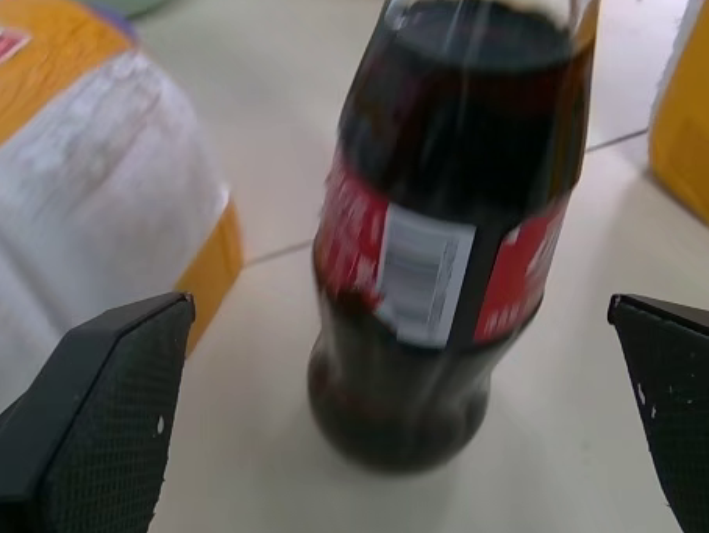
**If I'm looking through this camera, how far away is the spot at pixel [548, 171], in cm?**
Roughly 10.8 cm

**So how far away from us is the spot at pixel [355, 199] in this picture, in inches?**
Roughly 4.6 in

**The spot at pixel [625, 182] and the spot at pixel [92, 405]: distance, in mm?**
Roughly 260 mm

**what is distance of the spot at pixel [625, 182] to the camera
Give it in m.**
Roughly 0.273 m

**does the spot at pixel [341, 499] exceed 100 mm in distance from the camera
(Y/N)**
Y

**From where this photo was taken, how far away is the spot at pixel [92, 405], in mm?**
Roughly 65 mm

